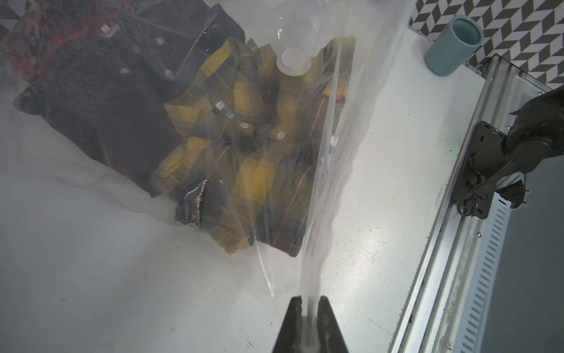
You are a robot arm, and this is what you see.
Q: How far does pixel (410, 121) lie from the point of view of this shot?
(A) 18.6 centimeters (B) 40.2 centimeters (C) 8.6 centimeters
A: (B) 40.2 centimeters
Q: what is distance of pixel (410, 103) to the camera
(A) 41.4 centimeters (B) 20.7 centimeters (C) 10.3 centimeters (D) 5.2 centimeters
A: (A) 41.4 centimeters
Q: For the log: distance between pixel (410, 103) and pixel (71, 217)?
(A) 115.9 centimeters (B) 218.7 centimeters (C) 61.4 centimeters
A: (C) 61.4 centimeters
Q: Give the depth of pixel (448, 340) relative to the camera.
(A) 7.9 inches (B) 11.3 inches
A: (B) 11.3 inches
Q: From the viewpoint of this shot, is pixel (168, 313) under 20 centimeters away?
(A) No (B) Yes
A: (A) No
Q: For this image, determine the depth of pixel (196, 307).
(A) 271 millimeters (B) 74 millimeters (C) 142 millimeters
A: (A) 271 millimeters
